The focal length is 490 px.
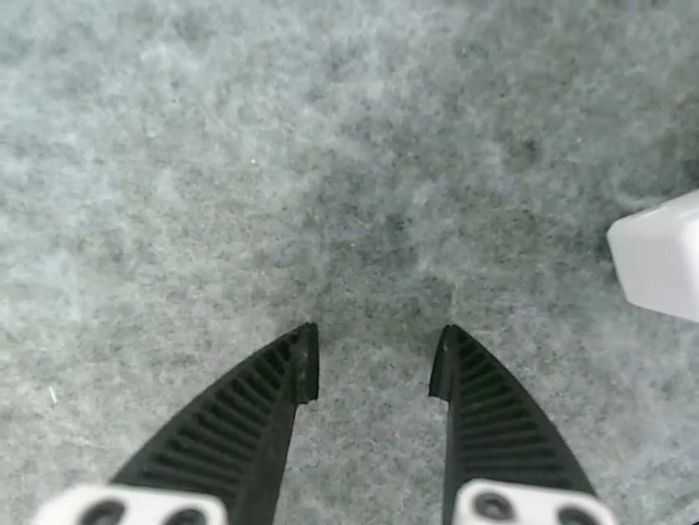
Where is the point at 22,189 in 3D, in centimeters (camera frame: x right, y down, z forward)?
(-7.5, -1.6, 11.7)

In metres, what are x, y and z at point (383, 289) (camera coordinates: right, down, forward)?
(0.010, 0.008, 0.124)

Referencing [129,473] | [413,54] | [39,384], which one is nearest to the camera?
[129,473]

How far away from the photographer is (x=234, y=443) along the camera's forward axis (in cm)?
8.7

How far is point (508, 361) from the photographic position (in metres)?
0.13

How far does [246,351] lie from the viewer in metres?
0.13

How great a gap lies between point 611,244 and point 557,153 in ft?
0.08

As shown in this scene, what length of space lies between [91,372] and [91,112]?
0.215 ft

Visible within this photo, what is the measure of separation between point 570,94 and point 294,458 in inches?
4.53

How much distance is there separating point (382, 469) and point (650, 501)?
7.8cm

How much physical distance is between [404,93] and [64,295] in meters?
0.10

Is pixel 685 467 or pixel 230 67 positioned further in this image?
pixel 685 467

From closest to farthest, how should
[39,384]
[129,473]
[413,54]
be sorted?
[129,473] < [413,54] < [39,384]

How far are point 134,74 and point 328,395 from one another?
9.0 centimetres

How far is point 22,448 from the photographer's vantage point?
5.32 inches

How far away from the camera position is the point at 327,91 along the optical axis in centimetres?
11.1

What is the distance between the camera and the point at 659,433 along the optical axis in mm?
136

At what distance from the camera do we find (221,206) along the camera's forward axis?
0.388 ft

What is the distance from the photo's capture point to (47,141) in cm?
11.4

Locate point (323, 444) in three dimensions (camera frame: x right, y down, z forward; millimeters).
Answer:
(-6, 51, 136)

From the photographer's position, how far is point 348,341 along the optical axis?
128 millimetres

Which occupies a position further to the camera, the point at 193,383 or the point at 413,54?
the point at 193,383

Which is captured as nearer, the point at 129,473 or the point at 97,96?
the point at 129,473
